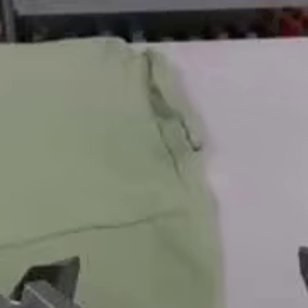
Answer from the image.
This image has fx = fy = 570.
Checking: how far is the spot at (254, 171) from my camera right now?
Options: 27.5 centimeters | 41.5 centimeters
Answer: 41.5 centimeters
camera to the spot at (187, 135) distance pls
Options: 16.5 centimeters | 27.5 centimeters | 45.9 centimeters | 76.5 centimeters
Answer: 45.9 centimeters
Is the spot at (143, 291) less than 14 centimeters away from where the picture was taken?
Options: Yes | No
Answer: No
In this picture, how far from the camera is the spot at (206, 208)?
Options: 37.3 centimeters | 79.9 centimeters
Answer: 37.3 centimeters
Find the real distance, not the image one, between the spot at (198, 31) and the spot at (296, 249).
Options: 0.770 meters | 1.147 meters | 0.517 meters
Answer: 1.147 meters
